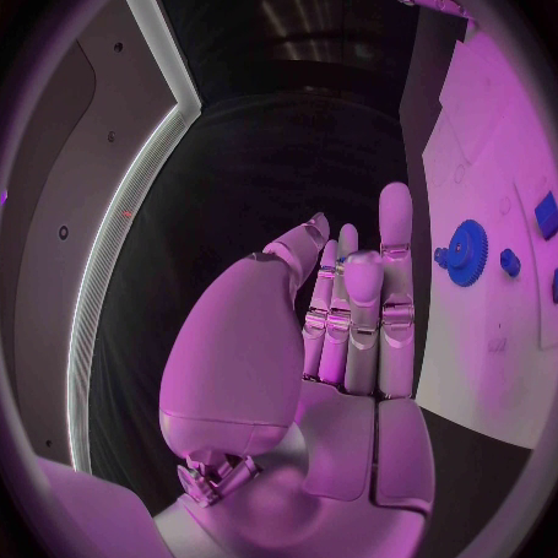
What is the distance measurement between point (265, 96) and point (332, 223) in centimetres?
103.3

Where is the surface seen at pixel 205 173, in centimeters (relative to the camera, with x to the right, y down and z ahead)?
(-44.1, -50.3, 87.5)

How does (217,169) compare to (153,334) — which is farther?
(217,169)

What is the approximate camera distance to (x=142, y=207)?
3.315ft

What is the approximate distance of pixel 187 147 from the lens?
1.062m

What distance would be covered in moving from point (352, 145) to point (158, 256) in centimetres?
111.5

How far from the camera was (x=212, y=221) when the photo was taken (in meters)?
0.746

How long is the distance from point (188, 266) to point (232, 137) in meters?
0.712

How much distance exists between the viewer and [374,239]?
54.4cm

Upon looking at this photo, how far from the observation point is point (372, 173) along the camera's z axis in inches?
24.20

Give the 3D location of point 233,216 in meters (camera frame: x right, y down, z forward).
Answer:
(-0.204, -0.224, 0.720)

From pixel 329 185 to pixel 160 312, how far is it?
907 mm

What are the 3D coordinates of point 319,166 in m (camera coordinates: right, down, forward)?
(0.180, -0.411, 0.684)

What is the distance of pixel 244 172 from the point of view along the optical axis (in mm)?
783

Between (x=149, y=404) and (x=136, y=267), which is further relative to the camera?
(x=136, y=267)

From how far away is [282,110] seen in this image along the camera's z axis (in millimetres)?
859

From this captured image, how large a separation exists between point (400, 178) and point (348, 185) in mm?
255

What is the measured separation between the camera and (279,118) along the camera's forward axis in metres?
0.846

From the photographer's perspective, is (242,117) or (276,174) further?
(242,117)

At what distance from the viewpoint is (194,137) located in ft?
3.527

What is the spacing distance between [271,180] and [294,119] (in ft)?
1.347
